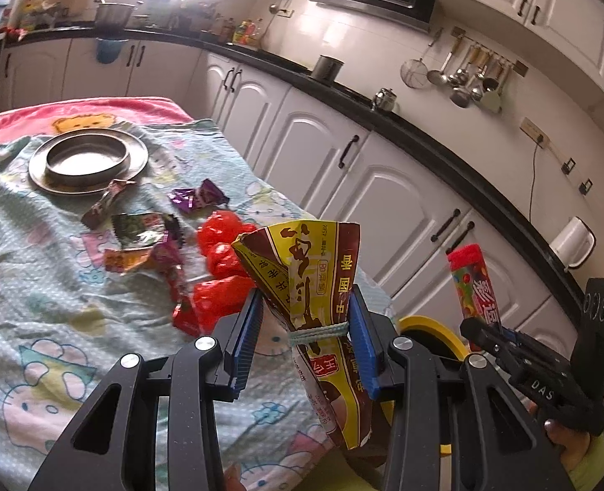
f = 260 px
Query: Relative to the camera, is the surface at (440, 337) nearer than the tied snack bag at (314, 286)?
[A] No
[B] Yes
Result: A
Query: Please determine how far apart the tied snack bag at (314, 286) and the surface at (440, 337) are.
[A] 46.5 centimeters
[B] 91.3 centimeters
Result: A
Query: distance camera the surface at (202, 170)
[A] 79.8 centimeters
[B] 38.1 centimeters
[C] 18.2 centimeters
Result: B
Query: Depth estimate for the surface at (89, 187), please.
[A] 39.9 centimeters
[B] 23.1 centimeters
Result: B
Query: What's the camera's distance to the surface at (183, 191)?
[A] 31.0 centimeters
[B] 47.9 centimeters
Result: A
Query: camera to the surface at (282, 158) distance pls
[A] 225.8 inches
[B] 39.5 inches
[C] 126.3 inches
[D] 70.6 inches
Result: B
